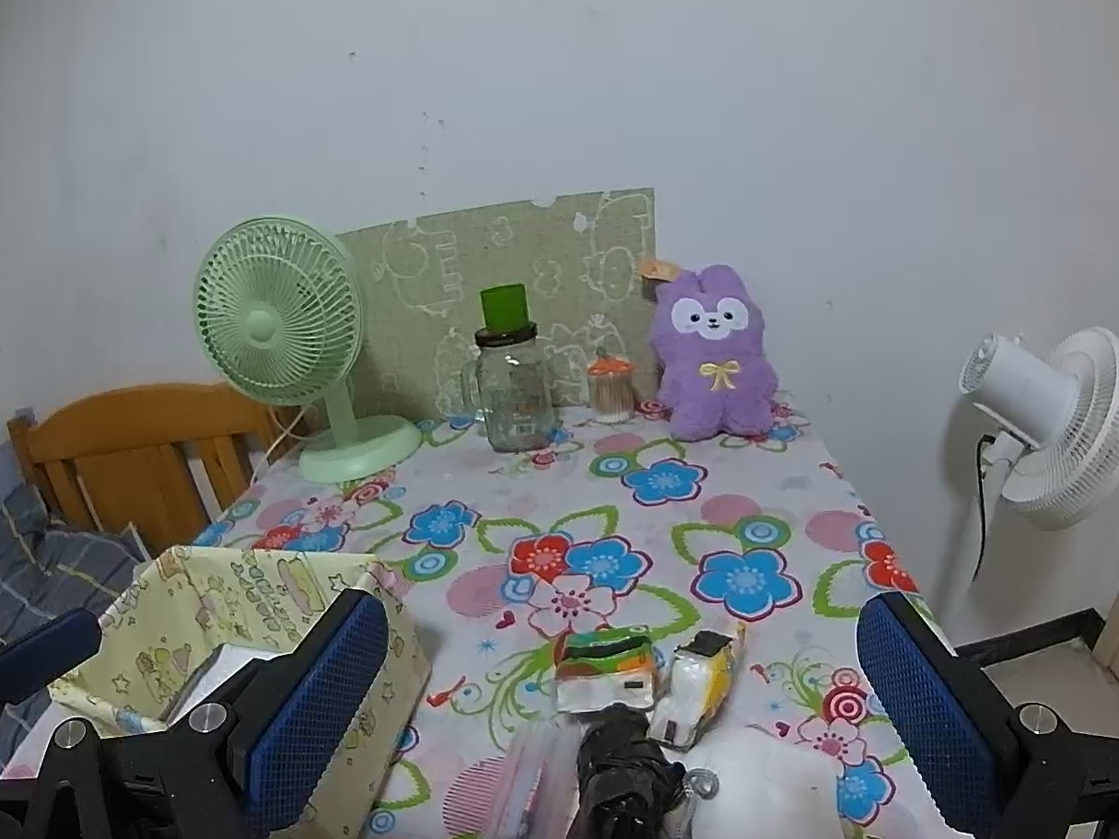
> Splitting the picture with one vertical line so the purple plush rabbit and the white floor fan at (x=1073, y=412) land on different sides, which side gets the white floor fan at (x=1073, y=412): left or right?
right
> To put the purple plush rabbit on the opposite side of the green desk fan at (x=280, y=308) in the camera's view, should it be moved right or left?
left
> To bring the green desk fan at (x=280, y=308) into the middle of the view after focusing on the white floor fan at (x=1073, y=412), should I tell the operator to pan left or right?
left
